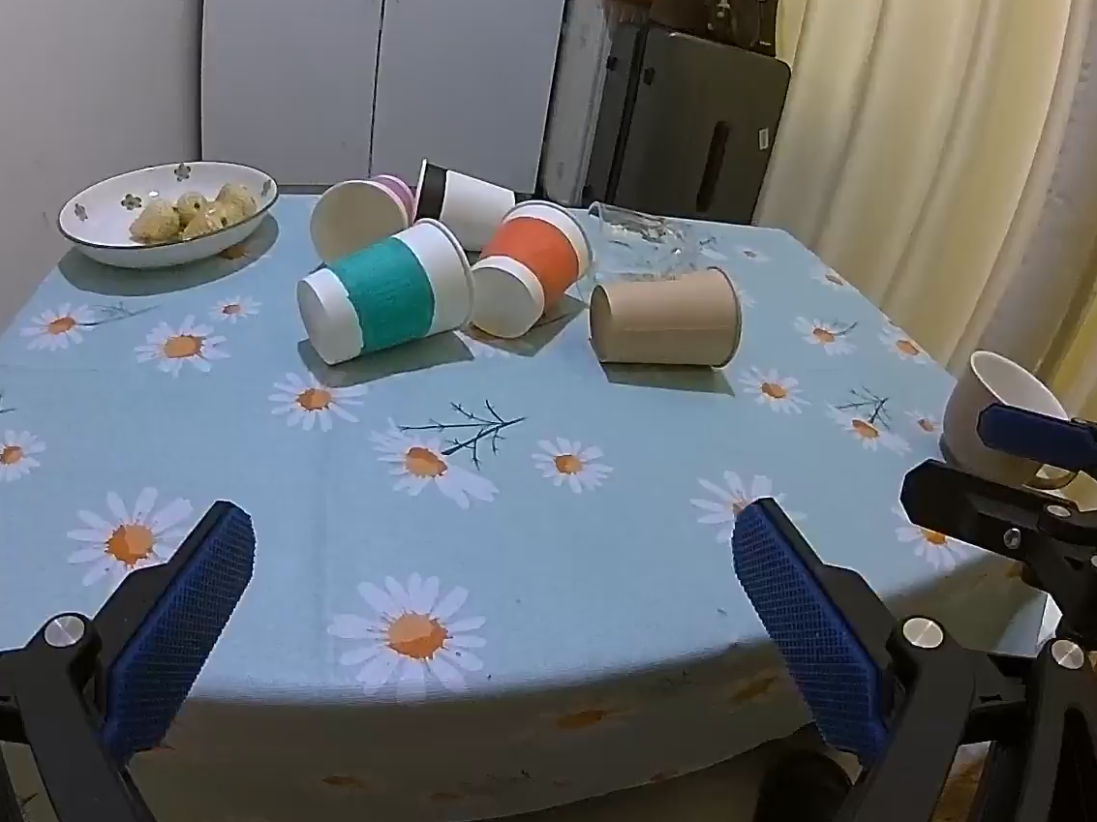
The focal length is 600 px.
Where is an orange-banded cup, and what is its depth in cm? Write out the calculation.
Position in the image: (534, 255)
Edges: (491, 237), (555, 301)
Size in the image = sqrt((555 - 491)**2 + (301 - 237)**2) = 91 px
Real size ~ 6.1 cm
Distance from the camera = focal length * real size / size in the image = 600 * 6.1 / 91 = 40.2 cm
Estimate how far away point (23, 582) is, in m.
0.18
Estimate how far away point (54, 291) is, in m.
0.37
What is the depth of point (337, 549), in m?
0.24
